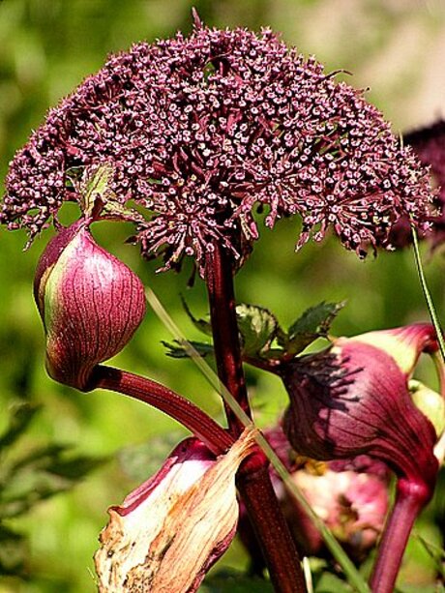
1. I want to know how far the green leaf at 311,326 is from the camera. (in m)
It's 0.468m away.
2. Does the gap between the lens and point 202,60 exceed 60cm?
Nope.
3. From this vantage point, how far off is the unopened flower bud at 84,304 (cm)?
It's 40.1cm away.
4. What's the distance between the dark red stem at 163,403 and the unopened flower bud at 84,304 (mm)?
Around 43mm, point to point.
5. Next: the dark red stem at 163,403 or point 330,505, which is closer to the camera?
The dark red stem at 163,403 is closer to the camera.
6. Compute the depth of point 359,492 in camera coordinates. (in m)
Its depth is about 0.586m.
